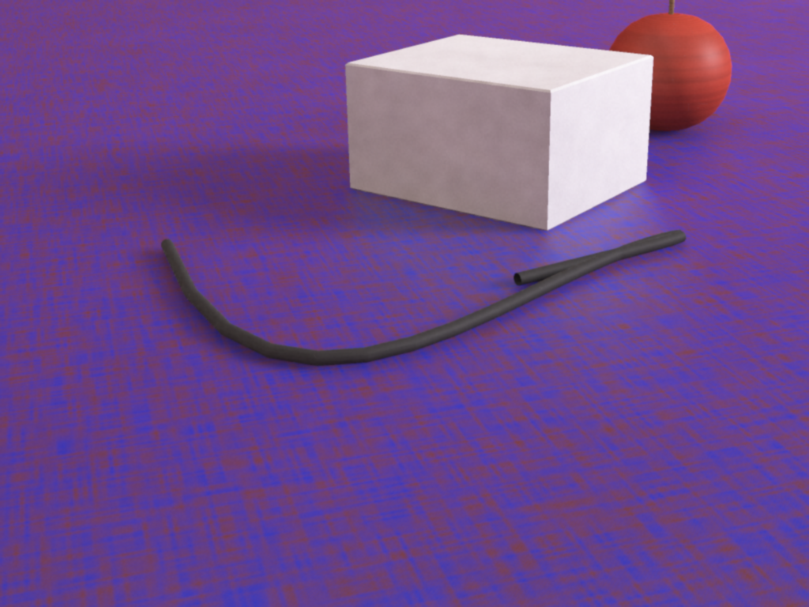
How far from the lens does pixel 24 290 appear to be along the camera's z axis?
1.326 ft

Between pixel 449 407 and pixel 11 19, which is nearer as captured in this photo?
pixel 449 407

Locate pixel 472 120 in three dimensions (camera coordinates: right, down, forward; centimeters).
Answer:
(2.6, -7.1, 45.4)

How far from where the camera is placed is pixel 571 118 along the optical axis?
444 millimetres

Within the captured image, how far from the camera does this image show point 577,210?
464 millimetres

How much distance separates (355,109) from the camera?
490 millimetres

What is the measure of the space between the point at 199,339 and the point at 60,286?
0.073 m

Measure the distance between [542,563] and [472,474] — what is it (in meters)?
0.039

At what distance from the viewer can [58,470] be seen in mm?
291

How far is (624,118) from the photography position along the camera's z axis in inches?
18.82

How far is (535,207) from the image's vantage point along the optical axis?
44.9cm

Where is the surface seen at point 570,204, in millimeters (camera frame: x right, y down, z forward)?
(65, -39, 458)

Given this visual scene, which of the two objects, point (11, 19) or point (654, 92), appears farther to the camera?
point (11, 19)

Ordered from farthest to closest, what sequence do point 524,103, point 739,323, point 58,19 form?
point 58,19
point 524,103
point 739,323

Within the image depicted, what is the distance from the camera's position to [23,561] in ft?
0.837

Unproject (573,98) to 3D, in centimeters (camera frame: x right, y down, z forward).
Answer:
(6.4, -7.7, 44.2)

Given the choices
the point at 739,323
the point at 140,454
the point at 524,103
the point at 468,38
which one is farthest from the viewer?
the point at 468,38

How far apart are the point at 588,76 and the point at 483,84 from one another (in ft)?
0.136

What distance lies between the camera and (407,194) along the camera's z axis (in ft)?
1.597

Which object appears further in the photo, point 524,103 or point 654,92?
point 654,92

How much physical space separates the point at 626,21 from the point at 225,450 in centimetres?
68.4

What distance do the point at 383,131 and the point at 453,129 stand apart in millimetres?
36

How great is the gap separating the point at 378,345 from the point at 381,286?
5.9 centimetres
